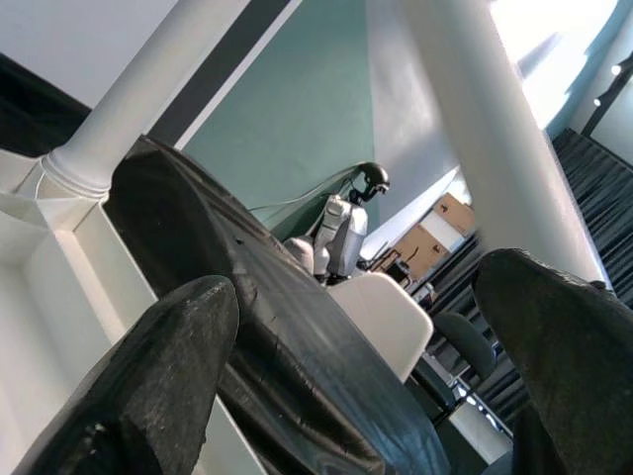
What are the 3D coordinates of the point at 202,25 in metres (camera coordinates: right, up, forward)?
(-0.090, 0.161, 0.303)

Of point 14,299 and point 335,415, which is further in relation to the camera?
point 335,415

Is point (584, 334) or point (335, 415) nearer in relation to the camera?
point (584, 334)

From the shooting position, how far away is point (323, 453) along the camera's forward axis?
14.57 inches

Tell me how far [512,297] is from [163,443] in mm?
74

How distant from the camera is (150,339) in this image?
68 mm

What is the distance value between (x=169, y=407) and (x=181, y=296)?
2.2 cm

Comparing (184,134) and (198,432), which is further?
(184,134)

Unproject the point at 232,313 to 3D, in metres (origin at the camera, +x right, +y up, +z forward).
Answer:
(-0.022, -0.019, 0.099)

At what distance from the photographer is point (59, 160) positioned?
1.084 ft

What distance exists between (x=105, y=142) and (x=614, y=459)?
36.2 centimetres

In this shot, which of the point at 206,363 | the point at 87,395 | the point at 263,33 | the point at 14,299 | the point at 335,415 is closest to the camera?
the point at 87,395

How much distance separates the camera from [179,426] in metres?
0.069

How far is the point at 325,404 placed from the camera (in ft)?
1.334

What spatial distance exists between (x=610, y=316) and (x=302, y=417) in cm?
35.4

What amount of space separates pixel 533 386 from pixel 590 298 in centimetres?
2.1

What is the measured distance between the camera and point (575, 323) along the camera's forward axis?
7.1 centimetres

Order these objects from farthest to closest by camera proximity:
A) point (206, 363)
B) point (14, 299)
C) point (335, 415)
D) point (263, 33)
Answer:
point (263, 33) → point (335, 415) → point (14, 299) → point (206, 363)

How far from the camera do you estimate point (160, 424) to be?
6.3 cm

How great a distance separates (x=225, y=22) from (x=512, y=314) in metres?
0.305

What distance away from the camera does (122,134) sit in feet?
1.063

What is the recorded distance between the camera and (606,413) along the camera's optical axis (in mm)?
64

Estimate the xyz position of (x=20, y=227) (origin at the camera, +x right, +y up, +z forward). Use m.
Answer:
(-0.203, 0.006, 0.268)
